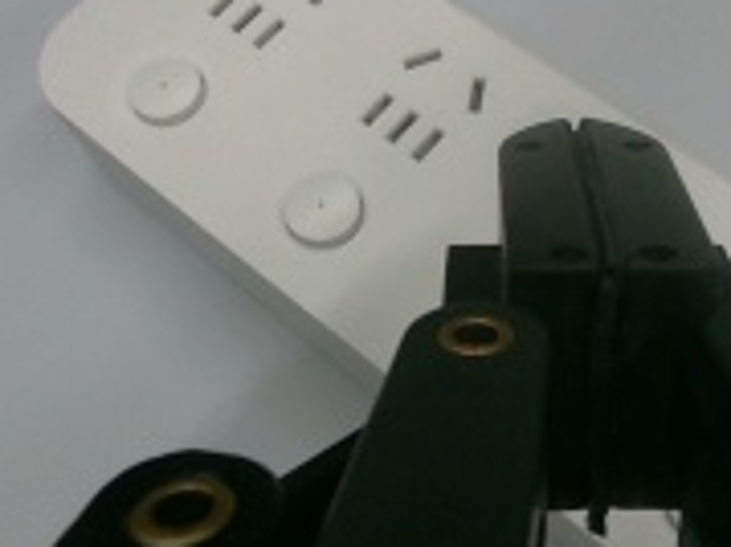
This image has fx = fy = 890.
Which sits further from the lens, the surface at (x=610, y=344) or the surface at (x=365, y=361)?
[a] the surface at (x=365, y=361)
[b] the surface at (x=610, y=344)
a
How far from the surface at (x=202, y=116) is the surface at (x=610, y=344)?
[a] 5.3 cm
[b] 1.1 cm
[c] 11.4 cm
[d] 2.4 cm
c
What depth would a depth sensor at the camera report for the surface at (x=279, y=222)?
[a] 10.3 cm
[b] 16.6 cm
b
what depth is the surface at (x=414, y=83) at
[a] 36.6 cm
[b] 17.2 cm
b
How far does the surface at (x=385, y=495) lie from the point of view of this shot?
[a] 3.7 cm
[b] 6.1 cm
b
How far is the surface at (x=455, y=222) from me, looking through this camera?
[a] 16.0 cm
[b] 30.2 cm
a
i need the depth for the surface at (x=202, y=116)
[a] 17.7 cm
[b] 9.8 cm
a
